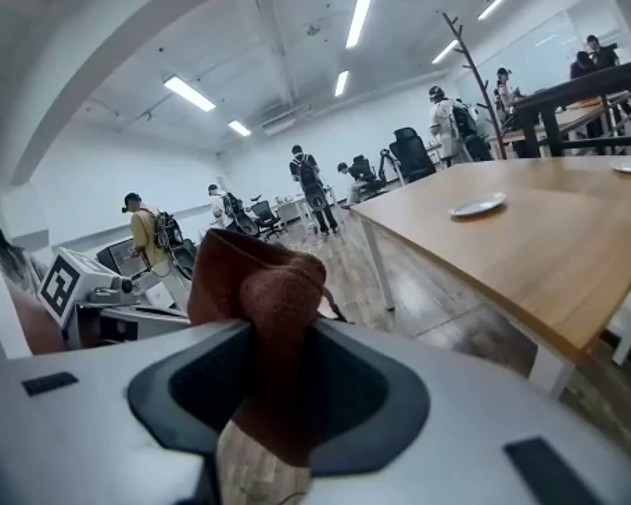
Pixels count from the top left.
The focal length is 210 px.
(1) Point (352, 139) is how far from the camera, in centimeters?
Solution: approx. 507.2cm
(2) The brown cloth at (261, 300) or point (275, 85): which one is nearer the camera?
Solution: the brown cloth at (261, 300)
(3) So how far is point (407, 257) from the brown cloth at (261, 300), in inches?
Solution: approx. 83.6in
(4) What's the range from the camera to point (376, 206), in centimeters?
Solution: approx. 104.3cm
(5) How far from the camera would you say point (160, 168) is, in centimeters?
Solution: approx. 310.2cm
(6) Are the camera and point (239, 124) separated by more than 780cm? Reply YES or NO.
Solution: NO
